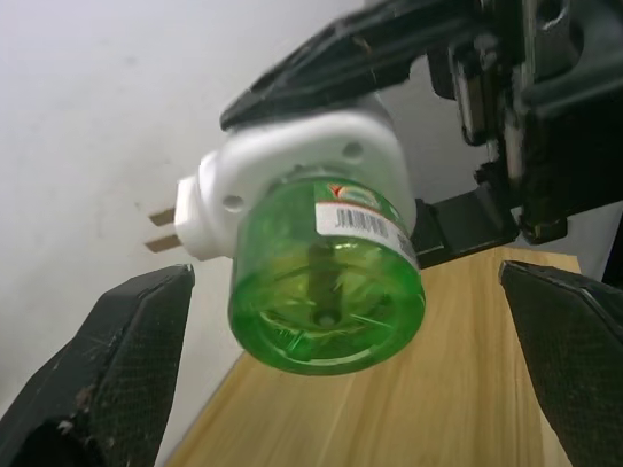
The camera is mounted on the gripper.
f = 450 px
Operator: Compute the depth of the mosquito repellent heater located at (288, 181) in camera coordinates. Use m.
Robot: Roughly 0.110 m.
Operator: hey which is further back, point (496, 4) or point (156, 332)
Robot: Point (496, 4).
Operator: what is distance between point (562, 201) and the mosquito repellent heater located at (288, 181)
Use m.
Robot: Roughly 0.075 m.
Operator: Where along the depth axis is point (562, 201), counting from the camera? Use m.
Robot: Roughly 0.123 m.
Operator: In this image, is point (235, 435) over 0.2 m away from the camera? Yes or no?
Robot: Yes.
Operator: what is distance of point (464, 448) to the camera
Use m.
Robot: Roughly 0.306 m.
